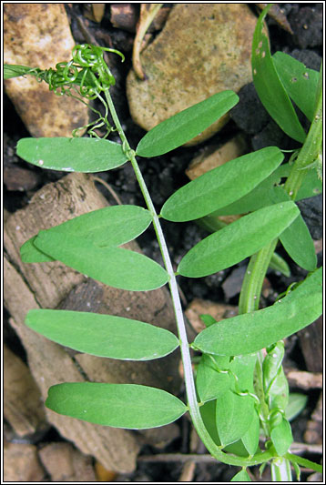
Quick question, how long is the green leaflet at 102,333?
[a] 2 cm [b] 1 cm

a

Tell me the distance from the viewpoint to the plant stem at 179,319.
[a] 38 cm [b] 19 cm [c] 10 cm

c

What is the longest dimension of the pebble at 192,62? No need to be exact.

3 cm

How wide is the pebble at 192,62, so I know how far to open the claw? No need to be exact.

2 cm

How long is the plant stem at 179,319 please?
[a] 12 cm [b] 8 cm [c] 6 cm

c

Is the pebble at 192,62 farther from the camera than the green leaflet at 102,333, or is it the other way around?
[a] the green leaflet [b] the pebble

b

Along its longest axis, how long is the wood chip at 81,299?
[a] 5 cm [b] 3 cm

a

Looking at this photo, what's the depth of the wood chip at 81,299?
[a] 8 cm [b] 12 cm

b

